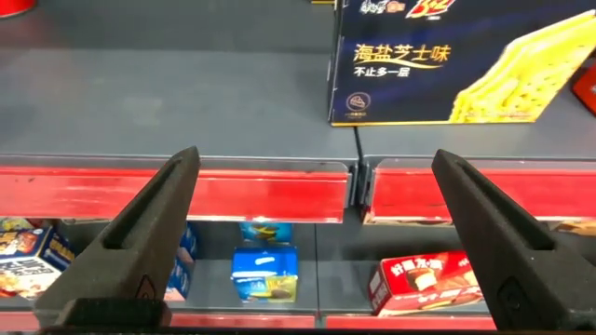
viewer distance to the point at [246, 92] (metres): 0.260
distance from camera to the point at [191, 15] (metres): 0.350
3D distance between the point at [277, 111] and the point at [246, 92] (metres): 0.036
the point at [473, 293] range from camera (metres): 0.481
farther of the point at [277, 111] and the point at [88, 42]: point at [88, 42]
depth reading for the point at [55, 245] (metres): 0.464
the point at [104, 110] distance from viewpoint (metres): 0.244
